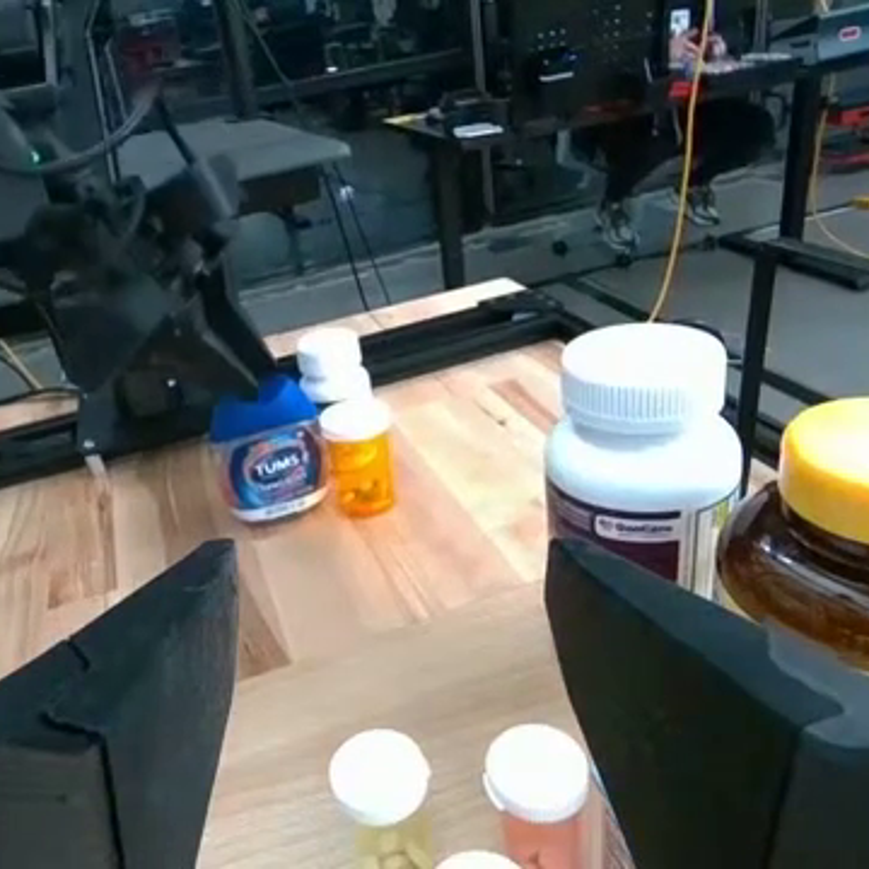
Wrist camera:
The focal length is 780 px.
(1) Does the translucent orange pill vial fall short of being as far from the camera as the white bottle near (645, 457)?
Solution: No.
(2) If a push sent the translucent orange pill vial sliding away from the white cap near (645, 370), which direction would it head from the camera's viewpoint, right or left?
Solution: Left.
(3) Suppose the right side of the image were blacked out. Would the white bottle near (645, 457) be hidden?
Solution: Yes.
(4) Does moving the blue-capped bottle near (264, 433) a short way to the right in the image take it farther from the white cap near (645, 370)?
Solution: No.
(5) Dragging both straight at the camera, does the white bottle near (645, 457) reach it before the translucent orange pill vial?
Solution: Yes.
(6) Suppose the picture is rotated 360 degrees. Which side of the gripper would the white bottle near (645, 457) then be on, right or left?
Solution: Right.
